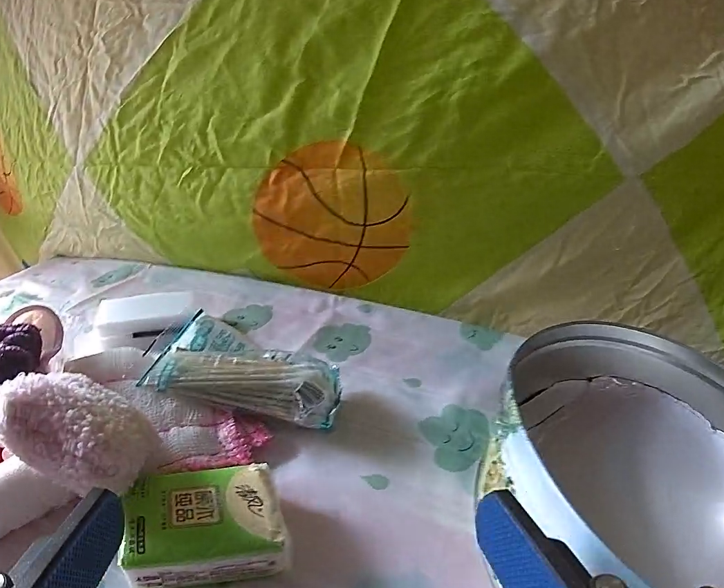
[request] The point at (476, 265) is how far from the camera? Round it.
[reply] 0.37 meters.
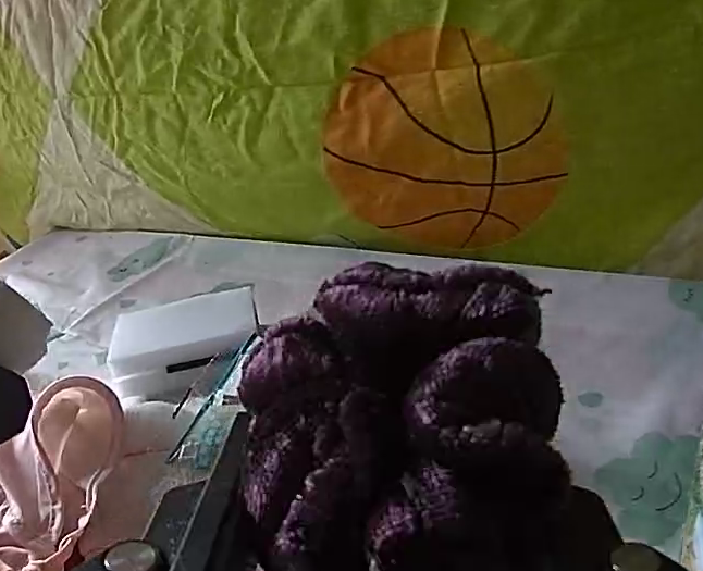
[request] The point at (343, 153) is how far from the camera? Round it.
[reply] 0.39 meters.
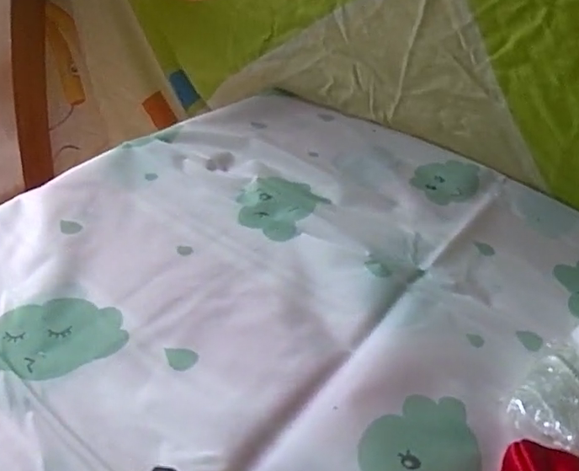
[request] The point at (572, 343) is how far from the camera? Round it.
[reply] 0.22 meters.
